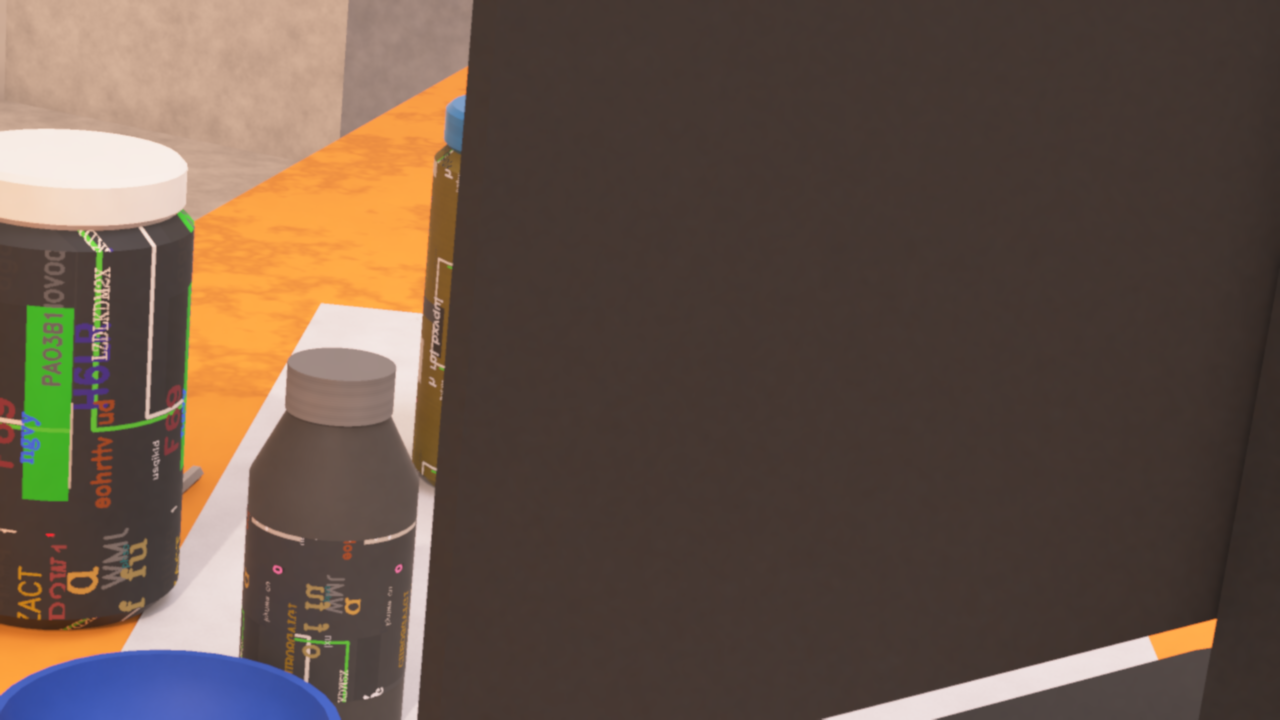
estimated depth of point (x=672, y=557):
20.4in.
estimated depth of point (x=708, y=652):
20.9in.
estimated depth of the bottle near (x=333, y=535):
26.3in.
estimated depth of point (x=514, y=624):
19.5in.
